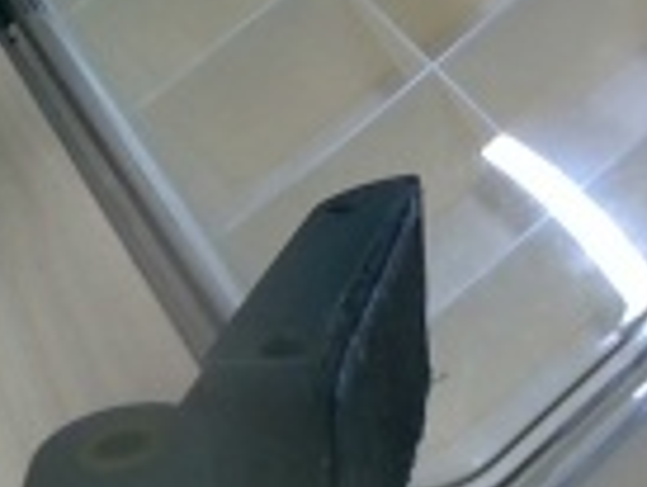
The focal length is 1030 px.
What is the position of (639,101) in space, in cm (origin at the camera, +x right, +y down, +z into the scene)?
(8.8, -4.0, 27.6)

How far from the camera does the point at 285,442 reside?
7.4 cm

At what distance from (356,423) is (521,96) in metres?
0.21

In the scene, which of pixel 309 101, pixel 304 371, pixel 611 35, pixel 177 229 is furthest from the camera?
pixel 309 101

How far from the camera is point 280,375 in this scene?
73 millimetres

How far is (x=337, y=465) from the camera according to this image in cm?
7.4

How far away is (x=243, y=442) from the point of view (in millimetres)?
75

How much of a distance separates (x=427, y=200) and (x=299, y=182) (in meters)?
0.04

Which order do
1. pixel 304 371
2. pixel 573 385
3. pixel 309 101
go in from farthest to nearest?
pixel 309 101 → pixel 573 385 → pixel 304 371

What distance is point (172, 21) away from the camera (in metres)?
0.34

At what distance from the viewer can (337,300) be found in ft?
0.27

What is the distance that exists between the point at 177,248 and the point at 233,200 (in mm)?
101

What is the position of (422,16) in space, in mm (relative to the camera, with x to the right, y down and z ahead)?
(30, -68, 309)

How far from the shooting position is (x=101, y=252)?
1.142 feet

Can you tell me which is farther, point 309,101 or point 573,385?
point 309,101

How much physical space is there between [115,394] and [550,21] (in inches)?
6.36

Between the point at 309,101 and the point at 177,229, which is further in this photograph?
the point at 309,101

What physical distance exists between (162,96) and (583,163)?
116 millimetres

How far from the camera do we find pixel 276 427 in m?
0.07

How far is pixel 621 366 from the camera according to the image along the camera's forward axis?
0.16 metres

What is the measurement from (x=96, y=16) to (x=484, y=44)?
132mm

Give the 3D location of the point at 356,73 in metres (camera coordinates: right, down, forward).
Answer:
(0.011, -0.051, 0.312)
